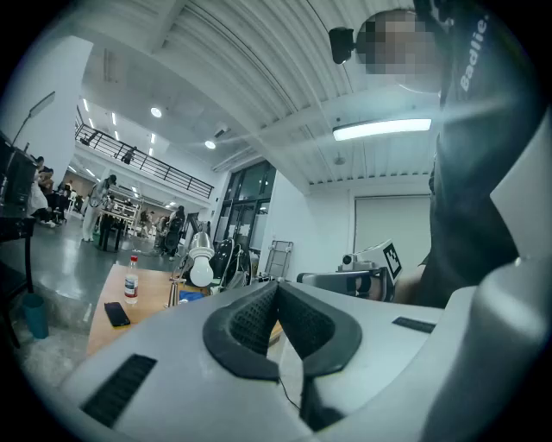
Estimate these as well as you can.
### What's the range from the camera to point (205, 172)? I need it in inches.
234.5

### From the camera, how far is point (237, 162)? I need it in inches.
224.6

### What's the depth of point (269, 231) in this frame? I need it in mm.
3653

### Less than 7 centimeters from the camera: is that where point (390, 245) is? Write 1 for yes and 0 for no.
0

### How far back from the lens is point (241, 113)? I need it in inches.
56.9

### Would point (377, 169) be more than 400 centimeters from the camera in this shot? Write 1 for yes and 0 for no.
0

